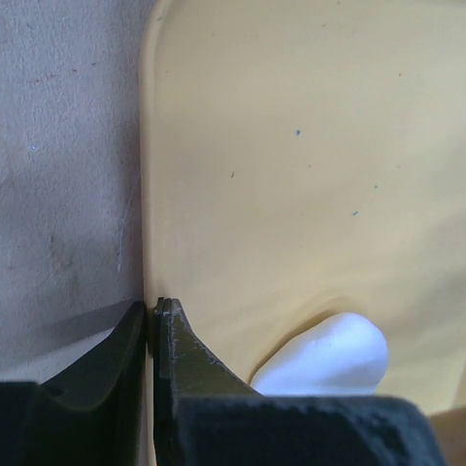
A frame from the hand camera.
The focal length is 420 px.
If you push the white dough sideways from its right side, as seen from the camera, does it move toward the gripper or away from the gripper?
toward the gripper
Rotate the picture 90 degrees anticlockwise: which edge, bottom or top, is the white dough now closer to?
top
